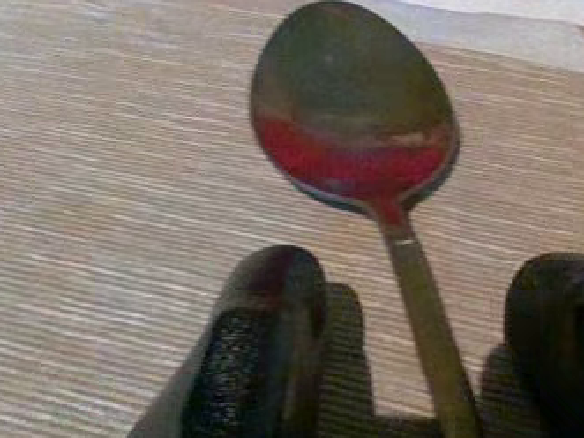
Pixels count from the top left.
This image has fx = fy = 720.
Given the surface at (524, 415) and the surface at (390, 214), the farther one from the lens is the surface at (390, 214).
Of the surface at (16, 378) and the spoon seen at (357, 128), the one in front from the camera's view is the surface at (16, 378).
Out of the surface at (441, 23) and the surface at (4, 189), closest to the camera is the surface at (4, 189).
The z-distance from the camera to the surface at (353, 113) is 14.1 centimeters.
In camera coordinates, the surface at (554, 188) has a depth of 13.1 centimeters.
